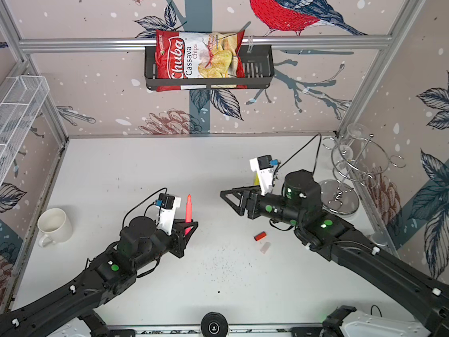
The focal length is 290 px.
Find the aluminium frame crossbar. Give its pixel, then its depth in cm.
(25, 44), 93.7 cm
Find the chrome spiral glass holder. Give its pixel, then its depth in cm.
(353, 158), 98.2 cm
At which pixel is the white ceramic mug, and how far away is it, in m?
(56, 226), 0.874 m
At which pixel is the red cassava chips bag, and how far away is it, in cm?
(180, 54), 89.1 cm
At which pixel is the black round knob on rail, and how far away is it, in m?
(214, 326), 0.672 m
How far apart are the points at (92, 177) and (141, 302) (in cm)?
49.1
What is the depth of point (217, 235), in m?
0.943
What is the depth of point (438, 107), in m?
0.768
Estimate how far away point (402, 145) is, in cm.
91.7
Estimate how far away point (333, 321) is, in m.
0.660
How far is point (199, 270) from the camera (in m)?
0.879
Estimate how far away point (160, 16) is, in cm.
91.3
